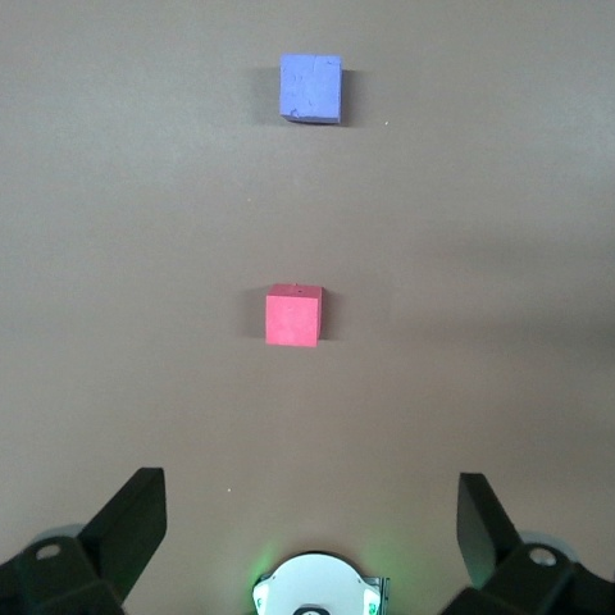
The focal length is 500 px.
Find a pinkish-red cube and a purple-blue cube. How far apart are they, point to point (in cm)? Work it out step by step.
Pinkish-red cube: pixel (294, 315), depth ≈ 57.2 cm
Purple-blue cube: pixel (313, 89), depth ≈ 50.6 cm
Gap in the image plane ≈ 23.4 cm
Depth gap = 57.2 - 50.6 = 6.6 cm
Distance = sqrt(gap in the image plane^2 + depth gap^2) = sqrt(23.4^2 + 6.6^2) = 24.3 cm
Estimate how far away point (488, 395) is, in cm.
65.6
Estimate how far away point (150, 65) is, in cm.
55.9
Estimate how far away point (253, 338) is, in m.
0.643
